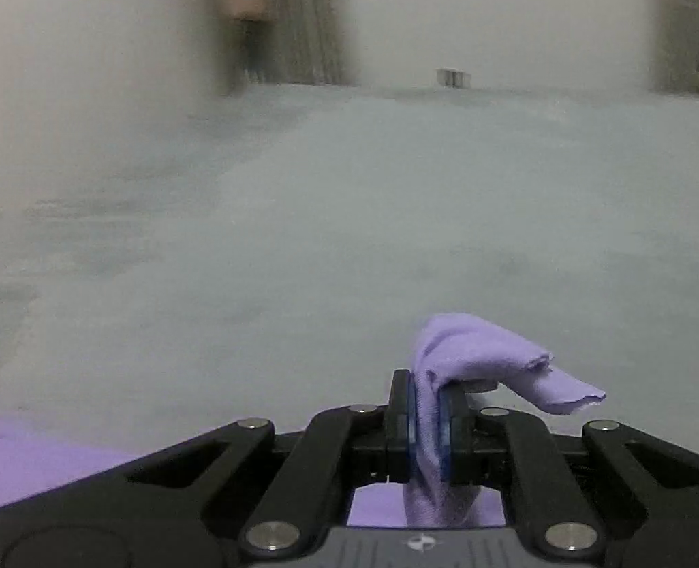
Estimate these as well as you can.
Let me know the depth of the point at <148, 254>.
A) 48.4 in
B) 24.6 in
B) 24.6 in
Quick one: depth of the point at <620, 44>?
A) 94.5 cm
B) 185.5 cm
B) 185.5 cm
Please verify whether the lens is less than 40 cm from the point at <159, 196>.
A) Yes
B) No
B) No
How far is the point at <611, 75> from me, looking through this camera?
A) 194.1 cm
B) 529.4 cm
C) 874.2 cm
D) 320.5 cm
A) 194.1 cm
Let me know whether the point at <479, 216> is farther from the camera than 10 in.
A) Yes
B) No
A) Yes
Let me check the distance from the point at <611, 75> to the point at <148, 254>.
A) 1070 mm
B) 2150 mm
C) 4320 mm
B) 2150 mm
